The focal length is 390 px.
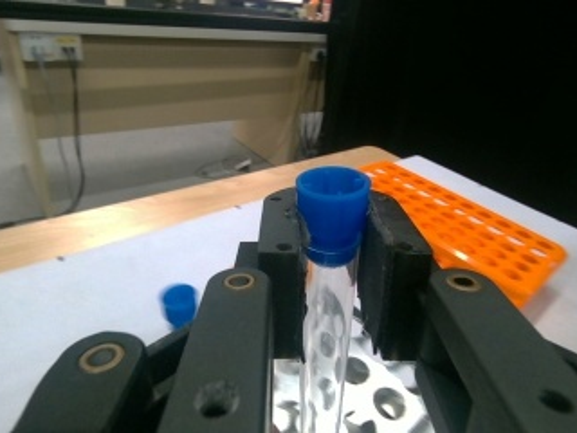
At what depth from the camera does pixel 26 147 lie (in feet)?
4.69

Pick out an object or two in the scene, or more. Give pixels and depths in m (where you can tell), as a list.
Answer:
- clear tube (325,325)
- metal rack (356,397): 0.198 m

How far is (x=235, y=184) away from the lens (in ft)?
1.88

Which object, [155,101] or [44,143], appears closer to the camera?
[44,143]

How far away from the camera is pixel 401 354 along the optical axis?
8.6 cm

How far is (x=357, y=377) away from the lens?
0.21 m

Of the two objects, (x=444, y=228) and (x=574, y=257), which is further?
(x=574, y=257)

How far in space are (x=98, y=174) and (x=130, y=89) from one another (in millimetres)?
585

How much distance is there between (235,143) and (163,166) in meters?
0.54

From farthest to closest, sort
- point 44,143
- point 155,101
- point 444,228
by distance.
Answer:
point 155,101 → point 44,143 → point 444,228

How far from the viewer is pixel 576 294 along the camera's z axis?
42.5 centimetres

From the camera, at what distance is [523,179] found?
111.2 centimetres

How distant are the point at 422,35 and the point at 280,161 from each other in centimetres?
101.3

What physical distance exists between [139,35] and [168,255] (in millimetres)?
1206

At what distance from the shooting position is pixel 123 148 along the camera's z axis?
84.19 inches

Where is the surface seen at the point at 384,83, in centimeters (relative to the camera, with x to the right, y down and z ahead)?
(36.0, -49.5, 146.2)

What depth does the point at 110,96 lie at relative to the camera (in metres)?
1.43

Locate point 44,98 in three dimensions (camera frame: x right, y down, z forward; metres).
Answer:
(-0.823, -0.398, 1.305)
